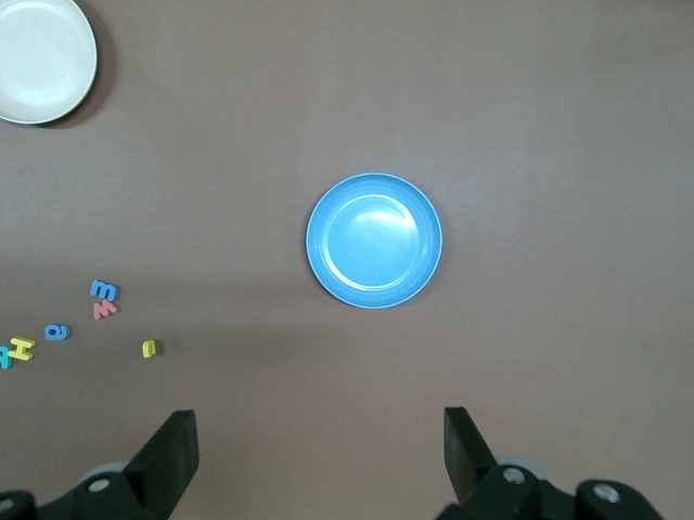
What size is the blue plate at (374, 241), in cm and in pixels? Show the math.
Real size ~ 19.6 cm
Edges: (374, 173), (374, 308)
Size in the image = 308 - 173 = 135 px
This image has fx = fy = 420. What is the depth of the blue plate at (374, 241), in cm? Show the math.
Depth = focal length * real size / size in the image = 420 * 19.6 / 135 = 61.0 cm
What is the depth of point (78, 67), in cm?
60.5
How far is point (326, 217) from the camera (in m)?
0.618
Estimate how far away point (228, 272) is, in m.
0.634
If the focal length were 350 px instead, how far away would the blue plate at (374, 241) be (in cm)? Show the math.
Depth = focal length * real size / size in the image = 350 * 19.6 / 135 = 50.8 cm
